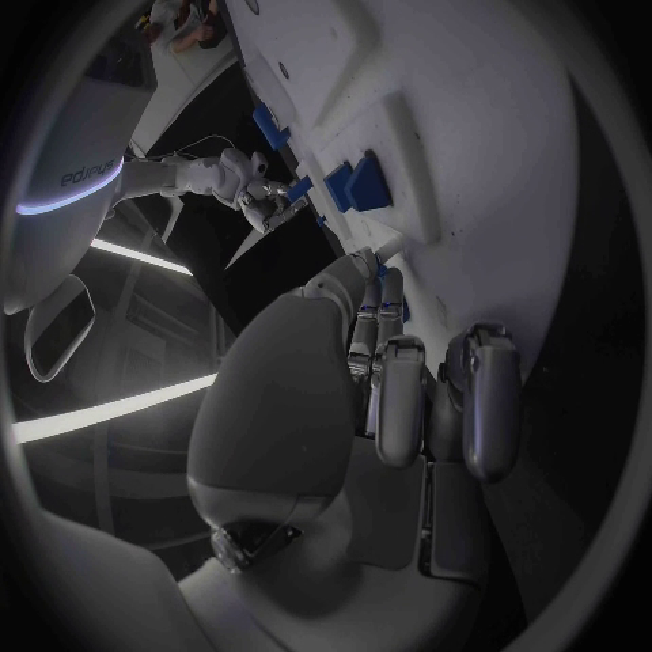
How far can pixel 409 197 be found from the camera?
63 millimetres

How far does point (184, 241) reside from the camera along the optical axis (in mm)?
1108

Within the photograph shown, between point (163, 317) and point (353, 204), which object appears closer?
point (353, 204)

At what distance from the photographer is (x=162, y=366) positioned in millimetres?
1672

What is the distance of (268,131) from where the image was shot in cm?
20.2

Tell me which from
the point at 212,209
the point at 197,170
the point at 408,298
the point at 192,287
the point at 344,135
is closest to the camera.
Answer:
the point at 344,135

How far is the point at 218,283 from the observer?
1326 millimetres

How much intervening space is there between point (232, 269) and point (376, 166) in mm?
1488

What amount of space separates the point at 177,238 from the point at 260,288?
0.767 m

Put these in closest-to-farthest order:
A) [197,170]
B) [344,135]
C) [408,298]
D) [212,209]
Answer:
[344,135]
[408,298]
[197,170]
[212,209]

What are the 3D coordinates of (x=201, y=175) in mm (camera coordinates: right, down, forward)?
(-320, -312, 343)

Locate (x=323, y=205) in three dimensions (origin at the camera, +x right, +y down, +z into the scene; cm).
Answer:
(-0.5, -14.1, 24.1)

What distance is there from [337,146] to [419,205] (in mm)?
68

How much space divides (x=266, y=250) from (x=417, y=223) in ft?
4.570

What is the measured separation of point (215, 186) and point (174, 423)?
2140 mm

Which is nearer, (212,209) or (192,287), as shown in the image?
(212,209)

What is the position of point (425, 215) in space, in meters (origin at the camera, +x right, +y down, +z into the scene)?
(0.041, -0.038, 0.064)

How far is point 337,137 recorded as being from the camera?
8.6 centimetres

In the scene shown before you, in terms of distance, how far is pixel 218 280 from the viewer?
1318mm

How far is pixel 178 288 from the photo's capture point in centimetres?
215.0

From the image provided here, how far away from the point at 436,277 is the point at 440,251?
0.018m

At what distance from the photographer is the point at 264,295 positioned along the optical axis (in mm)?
1428
